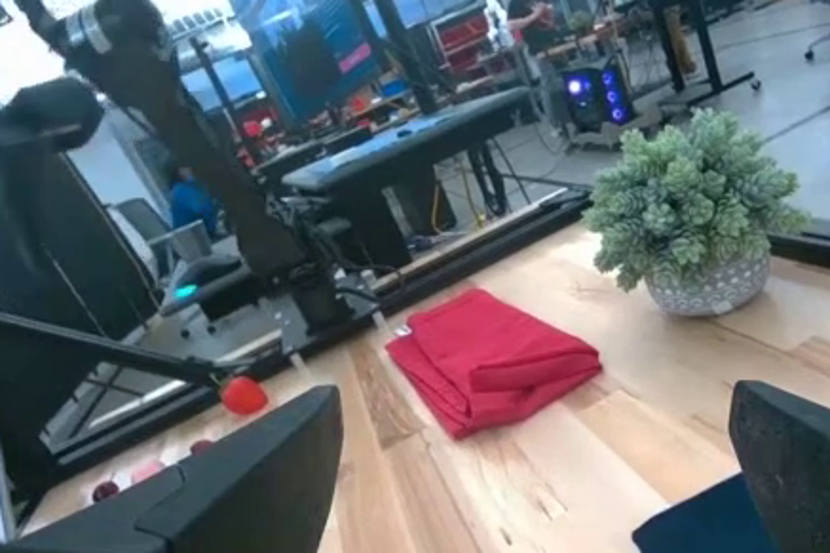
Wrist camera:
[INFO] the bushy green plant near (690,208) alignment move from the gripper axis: 12.7 centimeters right, 3.0 centimeters down
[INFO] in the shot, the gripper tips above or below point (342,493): above
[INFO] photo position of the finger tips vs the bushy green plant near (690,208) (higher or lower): lower
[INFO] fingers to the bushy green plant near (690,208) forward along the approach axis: 30.1 centimeters
